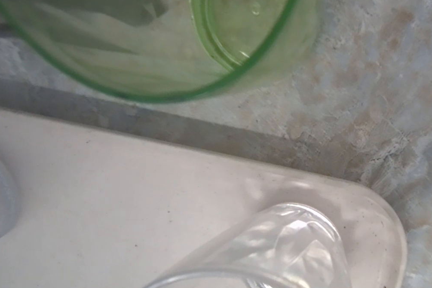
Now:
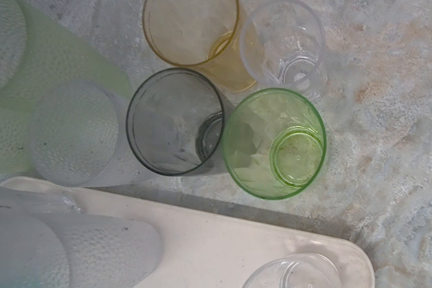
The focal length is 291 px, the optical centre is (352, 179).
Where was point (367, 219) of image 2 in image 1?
[395, 143]
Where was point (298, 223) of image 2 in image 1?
[265, 148]
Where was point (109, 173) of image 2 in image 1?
out of view
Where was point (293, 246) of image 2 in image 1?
[258, 189]
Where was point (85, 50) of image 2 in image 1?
out of view
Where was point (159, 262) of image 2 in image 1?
[18, 213]
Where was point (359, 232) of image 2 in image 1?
[379, 166]
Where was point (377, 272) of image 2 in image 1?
[409, 235]
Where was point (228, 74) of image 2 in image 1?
out of view
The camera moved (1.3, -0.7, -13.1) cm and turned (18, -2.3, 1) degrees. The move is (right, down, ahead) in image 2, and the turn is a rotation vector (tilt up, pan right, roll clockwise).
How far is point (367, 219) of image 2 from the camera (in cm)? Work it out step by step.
Match in image 1: (395, 143)
Lens distortion: small
With the camera's turn undone = (395, 143) rotated by (-18, 2.3, -1) degrees = (408, 234)
Disparity in x = 408 - 367 = 41 px
Pixels from centre = 408 - 352 = 56 px
Depth = (focal length * move right - pixels from centre * move ahead) / disparity = (291 * 1.3 - 56 * (-13.1)) / 41 = (378.3 - (-733.6)) / 41 = 1111.9 / 41 = 27.1 cm
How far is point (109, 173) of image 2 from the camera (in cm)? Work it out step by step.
Match in image 1: out of view, so can't triangulate
Depth by eye ≈ 21.6 cm
